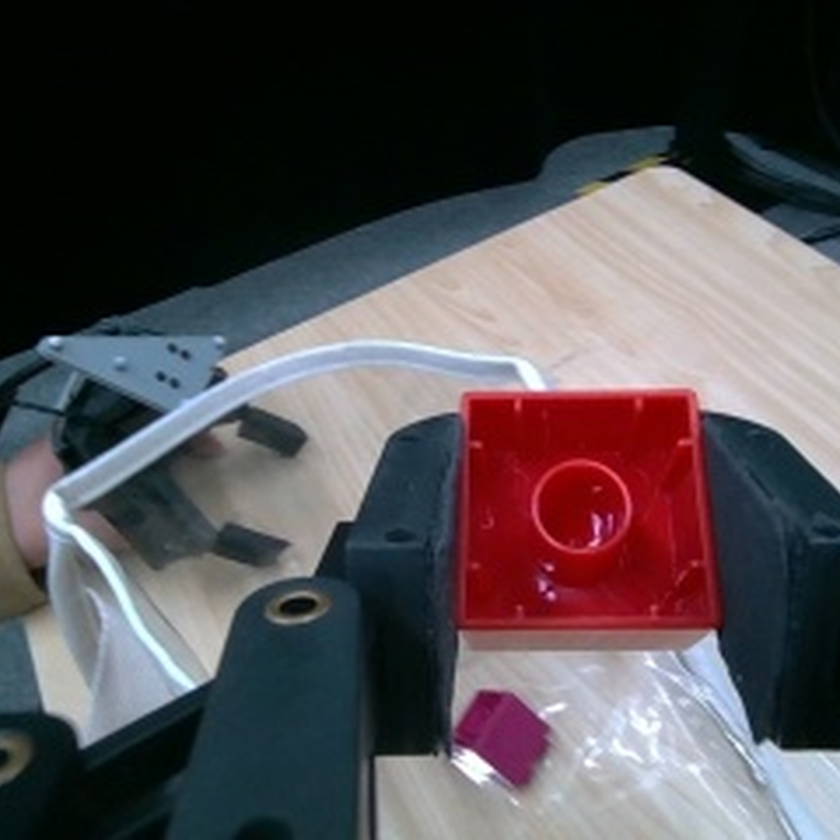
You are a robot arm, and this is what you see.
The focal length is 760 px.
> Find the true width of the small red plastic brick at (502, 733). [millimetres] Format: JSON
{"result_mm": 38}
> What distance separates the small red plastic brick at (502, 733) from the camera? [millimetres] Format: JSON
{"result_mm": 342}
